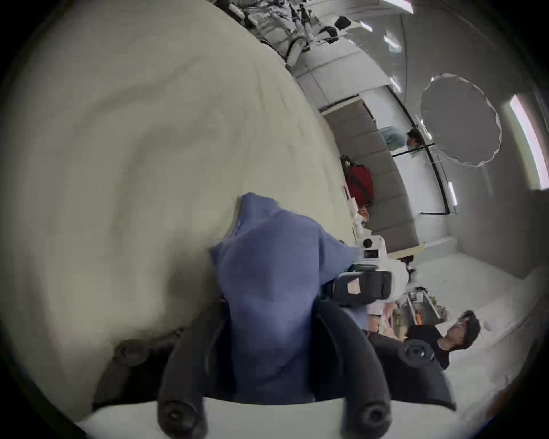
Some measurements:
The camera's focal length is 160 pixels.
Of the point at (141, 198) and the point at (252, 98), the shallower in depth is the point at (141, 198).
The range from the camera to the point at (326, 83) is 82.5 inches.
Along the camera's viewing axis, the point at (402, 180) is 30.5 inches out.
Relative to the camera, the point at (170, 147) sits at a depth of 3.1 inches.
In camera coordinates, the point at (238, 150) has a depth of 5.3 inches.
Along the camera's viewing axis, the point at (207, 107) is 4.4 inches out.
